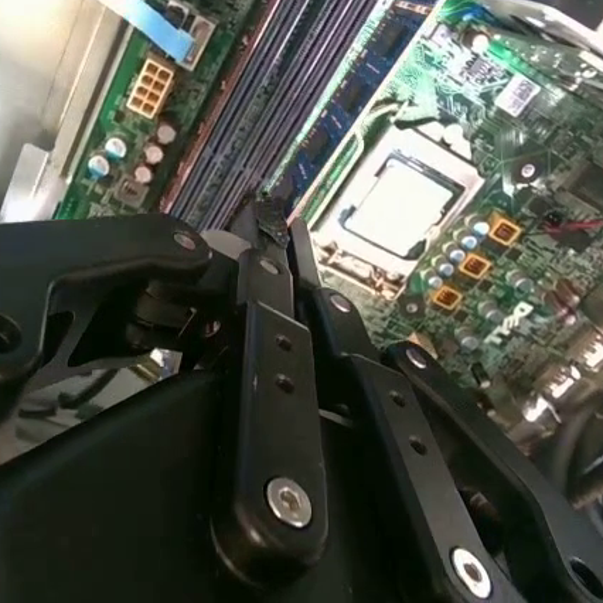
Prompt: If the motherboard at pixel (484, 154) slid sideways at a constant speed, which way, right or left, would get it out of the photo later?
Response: Left

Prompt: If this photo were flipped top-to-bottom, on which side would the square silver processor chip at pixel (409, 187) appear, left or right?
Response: Right

